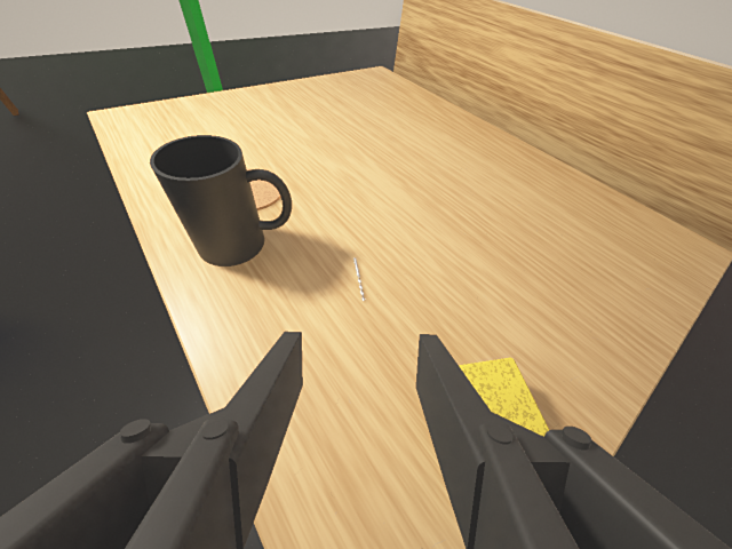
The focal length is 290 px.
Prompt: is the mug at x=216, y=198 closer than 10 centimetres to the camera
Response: No.

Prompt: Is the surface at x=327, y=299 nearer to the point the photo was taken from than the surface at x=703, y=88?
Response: Yes.

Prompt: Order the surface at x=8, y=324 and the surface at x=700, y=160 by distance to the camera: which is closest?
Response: The surface at x=700, y=160.

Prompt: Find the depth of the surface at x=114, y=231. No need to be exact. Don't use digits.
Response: One hundred fifty-three centimetres.

